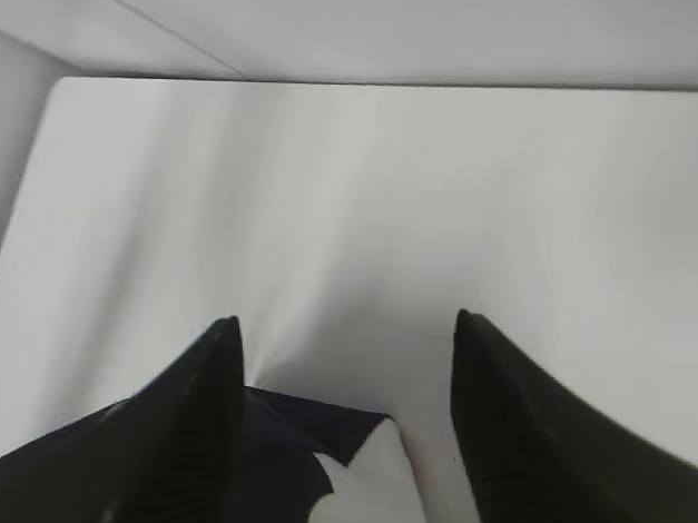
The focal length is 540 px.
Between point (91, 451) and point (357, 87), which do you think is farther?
point (357, 87)

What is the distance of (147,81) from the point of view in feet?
1.912

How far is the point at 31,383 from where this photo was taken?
63.1 centimetres

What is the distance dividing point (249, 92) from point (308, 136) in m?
0.091

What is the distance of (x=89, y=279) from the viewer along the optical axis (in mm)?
592

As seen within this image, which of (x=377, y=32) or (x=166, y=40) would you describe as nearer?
(x=377, y=32)

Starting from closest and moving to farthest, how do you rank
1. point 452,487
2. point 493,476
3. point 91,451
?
point 91,451
point 493,476
point 452,487

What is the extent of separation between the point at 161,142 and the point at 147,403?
0.511 meters

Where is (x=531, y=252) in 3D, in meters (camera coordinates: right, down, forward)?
(0.103, -0.005, 0.307)

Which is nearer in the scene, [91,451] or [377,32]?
[91,451]

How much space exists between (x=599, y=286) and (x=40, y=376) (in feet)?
1.947

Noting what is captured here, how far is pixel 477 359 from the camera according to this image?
3.94 inches

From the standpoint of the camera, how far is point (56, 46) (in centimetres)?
65.3

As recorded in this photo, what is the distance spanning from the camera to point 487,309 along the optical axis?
319mm

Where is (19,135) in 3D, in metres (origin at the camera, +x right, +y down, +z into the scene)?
(-0.459, -0.176, 0.763)

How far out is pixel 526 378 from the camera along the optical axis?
9.0 cm

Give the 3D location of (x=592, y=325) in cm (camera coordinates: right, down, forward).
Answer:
(12.6, 3.3, 28.4)

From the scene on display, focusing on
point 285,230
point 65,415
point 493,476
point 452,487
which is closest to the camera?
point 493,476

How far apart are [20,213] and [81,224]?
0.162 m

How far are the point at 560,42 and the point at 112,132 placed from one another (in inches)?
19.60

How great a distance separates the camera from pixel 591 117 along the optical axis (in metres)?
0.299

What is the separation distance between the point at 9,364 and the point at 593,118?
69.0cm

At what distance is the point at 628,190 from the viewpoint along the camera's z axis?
0.282m
